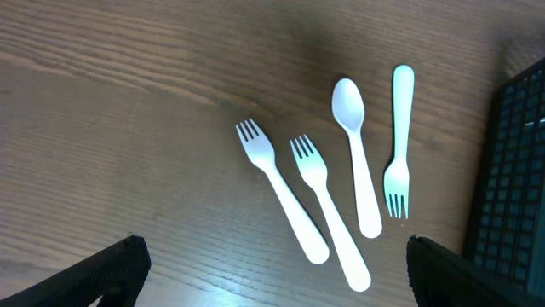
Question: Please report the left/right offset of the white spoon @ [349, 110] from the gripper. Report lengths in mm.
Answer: Right by 80 mm

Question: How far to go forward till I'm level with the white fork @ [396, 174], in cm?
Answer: 17.1 cm

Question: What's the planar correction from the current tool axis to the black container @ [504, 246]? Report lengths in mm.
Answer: Right by 191 mm and down by 96 mm

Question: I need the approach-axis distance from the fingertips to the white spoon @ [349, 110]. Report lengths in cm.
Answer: 21.1 cm

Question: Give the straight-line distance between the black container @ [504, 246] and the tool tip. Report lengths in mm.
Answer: 236 mm

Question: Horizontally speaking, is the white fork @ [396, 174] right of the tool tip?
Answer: Yes

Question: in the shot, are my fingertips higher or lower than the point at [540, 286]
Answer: Higher

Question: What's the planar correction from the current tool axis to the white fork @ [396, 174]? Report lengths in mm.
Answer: Right by 124 mm and down by 69 mm

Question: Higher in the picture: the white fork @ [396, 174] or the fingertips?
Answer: The white fork @ [396, 174]

